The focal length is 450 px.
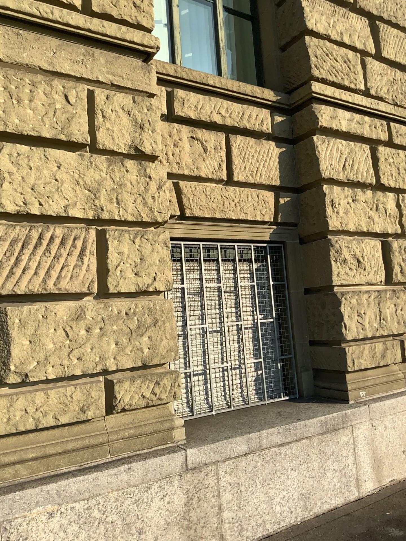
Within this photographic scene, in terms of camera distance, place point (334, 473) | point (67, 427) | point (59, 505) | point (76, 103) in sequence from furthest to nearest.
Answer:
1. point (334, 473)
2. point (76, 103)
3. point (67, 427)
4. point (59, 505)

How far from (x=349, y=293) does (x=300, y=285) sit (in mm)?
482

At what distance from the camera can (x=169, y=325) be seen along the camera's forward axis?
10.4ft

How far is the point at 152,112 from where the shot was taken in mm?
3406

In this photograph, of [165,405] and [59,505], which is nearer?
[59,505]

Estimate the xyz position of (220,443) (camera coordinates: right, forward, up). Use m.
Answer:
(0.12, 3.11, -1.24)

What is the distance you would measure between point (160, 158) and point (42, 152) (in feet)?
3.10

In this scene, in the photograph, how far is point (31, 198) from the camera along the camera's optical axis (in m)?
2.81

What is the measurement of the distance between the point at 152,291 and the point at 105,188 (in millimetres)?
783

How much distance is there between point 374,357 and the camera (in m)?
4.27

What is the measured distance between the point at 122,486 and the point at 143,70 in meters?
2.92

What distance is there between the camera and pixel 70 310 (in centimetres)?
280

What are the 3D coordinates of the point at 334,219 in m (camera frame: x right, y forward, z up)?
(1.27, 4.31, 0.43)

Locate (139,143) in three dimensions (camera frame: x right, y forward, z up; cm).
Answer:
(-46, 331, 89)

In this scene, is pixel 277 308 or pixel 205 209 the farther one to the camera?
pixel 277 308

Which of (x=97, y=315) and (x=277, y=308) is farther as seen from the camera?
(x=277, y=308)

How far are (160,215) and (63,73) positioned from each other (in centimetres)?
117

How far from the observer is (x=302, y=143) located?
4.45 metres

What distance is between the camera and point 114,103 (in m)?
3.25

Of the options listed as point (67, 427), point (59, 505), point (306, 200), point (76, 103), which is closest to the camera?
point (59, 505)

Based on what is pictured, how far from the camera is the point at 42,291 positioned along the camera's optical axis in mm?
2734

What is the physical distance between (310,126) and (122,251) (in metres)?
2.46

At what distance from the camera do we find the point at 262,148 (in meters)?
4.38
